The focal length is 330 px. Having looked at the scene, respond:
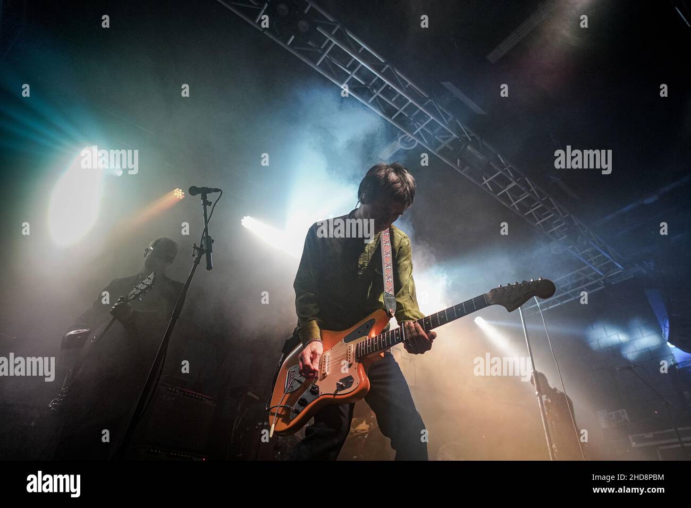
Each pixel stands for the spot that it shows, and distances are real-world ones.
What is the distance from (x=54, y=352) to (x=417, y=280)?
8208 mm

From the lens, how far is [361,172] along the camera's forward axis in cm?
804

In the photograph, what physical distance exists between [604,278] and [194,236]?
1115 cm

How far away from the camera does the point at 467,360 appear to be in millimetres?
10570

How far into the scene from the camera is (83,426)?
3.75 m

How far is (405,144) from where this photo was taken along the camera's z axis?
21.8 ft

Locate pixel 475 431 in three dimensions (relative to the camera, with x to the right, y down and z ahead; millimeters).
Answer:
(3073, 4174, 7688)

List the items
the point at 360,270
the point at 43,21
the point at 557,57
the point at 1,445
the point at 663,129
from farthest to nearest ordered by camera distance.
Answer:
the point at 663,129
the point at 557,57
the point at 43,21
the point at 1,445
the point at 360,270

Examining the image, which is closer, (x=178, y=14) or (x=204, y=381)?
(x=178, y=14)

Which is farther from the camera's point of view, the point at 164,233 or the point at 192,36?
the point at 164,233

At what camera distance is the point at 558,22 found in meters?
5.59

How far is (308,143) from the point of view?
7363 millimetres

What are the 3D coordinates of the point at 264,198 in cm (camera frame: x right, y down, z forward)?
(-205, -141, 827)

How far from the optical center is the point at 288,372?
8.72 ft

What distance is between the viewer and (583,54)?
6.11 meters

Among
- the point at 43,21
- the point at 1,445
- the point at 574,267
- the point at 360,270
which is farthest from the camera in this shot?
the point at 574,267

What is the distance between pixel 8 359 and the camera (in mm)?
4867

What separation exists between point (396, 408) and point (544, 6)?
6705mm

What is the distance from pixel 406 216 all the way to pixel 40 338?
810 cm

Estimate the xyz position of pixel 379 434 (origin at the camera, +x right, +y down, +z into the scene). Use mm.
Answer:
(618, 3305, 5980)

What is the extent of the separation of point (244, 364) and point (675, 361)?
47.0 ft

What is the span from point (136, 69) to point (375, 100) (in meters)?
4.37
